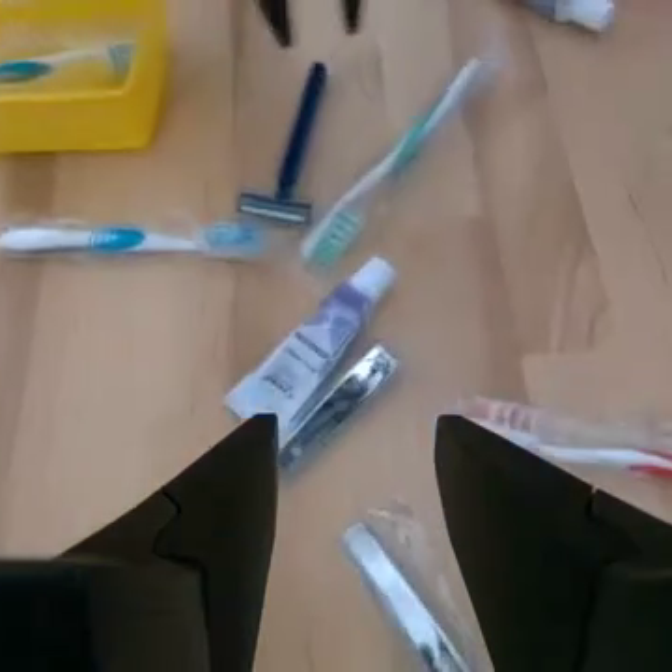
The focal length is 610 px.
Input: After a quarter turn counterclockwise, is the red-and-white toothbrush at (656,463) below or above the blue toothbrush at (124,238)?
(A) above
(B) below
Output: A
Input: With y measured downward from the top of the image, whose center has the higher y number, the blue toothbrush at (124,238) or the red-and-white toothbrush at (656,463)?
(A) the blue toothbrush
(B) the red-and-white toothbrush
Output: B
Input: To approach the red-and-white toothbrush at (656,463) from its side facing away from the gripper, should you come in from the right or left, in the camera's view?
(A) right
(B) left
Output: A
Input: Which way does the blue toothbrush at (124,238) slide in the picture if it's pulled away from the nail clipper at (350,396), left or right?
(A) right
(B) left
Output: B
